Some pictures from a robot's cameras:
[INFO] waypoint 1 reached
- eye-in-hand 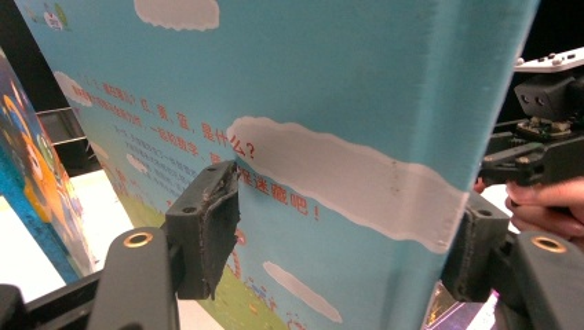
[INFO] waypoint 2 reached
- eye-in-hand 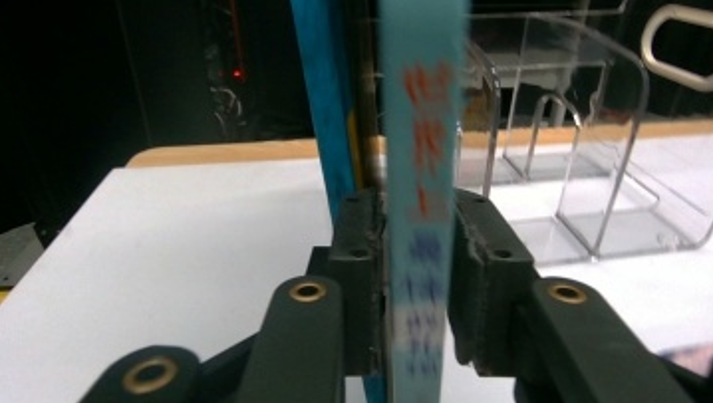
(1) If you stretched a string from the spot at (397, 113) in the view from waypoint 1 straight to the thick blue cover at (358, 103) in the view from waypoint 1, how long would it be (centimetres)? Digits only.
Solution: 1.0
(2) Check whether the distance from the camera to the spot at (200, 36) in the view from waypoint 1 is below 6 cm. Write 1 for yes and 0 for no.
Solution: 0
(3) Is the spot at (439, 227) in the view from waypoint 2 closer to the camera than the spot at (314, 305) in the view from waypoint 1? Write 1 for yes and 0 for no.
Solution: 1
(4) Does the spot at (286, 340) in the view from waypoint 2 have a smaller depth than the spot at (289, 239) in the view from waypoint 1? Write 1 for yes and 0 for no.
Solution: 1
